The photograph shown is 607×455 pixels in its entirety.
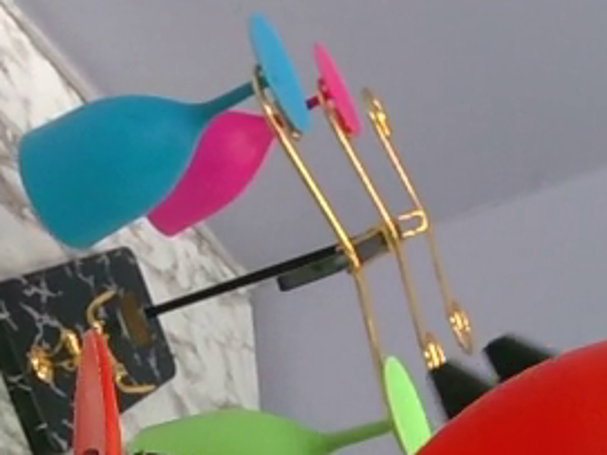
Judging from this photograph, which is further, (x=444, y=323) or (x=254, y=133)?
(x=444, y=323)

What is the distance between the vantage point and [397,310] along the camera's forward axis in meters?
1.158

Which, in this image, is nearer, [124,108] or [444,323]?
[124,108]

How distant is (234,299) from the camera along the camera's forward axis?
1.164 meters

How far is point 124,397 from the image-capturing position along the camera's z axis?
29.61 inches

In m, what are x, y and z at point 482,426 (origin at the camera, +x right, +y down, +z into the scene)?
(0.033, 0.037, 0.165)

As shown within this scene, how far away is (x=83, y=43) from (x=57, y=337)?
381 millimetres

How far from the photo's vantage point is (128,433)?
0.776 m

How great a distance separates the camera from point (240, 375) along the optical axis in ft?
3.564

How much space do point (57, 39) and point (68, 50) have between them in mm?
17

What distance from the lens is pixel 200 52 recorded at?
0.965 m

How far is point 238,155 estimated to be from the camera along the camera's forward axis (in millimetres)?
674

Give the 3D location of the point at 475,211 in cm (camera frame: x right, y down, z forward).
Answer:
(21.9, -1.6, 120.5)

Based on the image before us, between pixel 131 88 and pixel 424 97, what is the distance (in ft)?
1.082

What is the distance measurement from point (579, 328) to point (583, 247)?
11.0cm

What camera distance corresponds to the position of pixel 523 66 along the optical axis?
103.5cm

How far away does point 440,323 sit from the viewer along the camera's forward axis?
1118 millimetres

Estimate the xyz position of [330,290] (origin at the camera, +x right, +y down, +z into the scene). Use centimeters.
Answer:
(3.4, 8.8, 122.5)

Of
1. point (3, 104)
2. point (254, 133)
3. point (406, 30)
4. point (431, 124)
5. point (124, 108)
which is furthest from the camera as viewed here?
point (431, 124)

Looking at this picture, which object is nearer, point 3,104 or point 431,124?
point 3,104

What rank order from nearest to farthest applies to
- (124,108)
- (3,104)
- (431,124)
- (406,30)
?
(124,108) → (3,104) → (406,30) → (431,124)

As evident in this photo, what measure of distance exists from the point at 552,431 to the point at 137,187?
41.4cm

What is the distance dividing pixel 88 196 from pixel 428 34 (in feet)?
1.791
